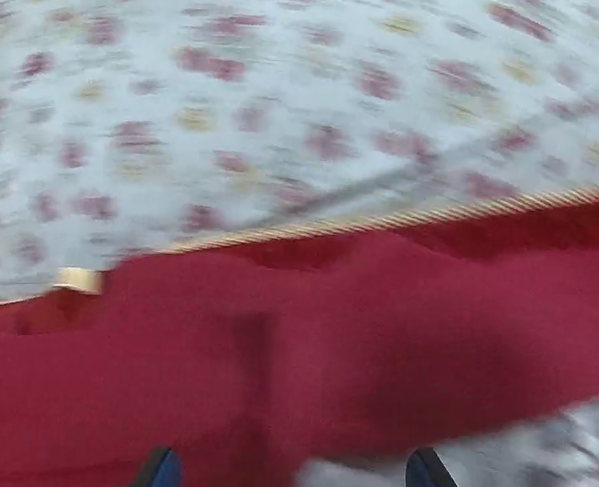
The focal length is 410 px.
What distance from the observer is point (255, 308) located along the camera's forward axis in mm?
268

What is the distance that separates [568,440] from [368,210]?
214 mm

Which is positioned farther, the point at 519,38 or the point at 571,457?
the point at 519,38

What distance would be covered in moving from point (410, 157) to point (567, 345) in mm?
172

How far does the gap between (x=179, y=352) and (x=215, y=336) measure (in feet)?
0.085

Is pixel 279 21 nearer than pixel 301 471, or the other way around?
pixel 301 471

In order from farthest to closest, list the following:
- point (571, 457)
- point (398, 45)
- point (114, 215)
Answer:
point (114, 215), point (398, 45), point (571, 457)

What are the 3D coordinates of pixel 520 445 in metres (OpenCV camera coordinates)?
(0.111, 0.092, 0.163)

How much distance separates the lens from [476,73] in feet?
0.932

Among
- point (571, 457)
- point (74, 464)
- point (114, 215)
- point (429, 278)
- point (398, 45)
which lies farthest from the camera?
point (114, 215)

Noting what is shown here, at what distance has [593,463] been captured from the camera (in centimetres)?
14.2

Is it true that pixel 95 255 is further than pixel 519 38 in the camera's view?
Yes

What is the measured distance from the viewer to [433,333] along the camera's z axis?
21.8cm

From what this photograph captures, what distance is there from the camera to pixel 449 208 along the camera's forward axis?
1.017 feet

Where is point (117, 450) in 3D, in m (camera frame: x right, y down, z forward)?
(-0.102, 0.110, 0.190)

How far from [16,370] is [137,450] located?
5.57 inches

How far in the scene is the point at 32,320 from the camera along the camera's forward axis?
0.320 m

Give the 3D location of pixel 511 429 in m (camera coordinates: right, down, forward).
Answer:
(0.109, 0.087, 0.171)

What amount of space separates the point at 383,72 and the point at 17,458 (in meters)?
0.370

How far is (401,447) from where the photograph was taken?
0.167 metres

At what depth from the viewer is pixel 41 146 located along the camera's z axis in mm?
324

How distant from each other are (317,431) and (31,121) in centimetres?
36.7

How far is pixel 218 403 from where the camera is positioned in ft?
0.677
